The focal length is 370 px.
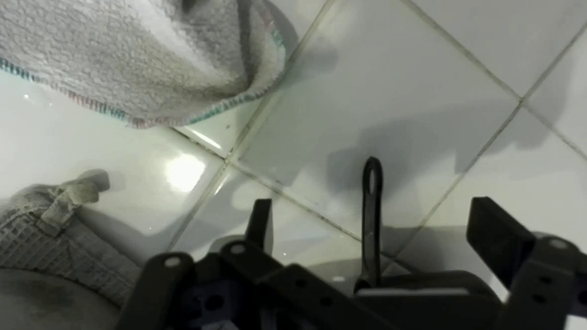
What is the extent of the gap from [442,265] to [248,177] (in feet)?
0.42

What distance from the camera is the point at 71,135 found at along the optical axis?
0.18 m

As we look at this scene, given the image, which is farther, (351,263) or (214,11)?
(351,263)

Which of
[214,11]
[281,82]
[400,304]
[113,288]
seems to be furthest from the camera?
[113,288]

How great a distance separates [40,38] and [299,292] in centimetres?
14.8

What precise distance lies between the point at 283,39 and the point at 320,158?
2.42 inches

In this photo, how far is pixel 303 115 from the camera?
0.18 metres

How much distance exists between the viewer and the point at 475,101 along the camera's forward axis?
0.18 m

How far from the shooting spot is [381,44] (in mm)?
172

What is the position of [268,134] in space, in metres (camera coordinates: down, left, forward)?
(-0.015, 0.012, 0.184)

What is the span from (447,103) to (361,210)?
0.07 meters

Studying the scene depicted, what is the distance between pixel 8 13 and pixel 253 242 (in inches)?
5.32

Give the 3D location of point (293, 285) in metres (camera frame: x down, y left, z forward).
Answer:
(0.030, 0.000, 0.090)

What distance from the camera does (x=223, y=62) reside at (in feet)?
0.48

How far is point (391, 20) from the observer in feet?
0.56

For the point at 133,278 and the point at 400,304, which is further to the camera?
the point at 133,278

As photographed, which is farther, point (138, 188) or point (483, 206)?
point (138, 188)

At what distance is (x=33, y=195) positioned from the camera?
0.18 metres

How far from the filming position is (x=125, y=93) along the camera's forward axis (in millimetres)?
157

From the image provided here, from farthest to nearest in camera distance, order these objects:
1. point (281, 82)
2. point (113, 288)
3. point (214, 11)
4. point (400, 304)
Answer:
point (113, 288) → point (281, 82) → point (214, 11) → point (400, 304)

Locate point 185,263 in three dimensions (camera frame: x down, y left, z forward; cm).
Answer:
(2.9, 3.1, 10.7)

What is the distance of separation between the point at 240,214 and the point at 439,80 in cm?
12.3

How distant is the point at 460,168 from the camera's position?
19.8 cm
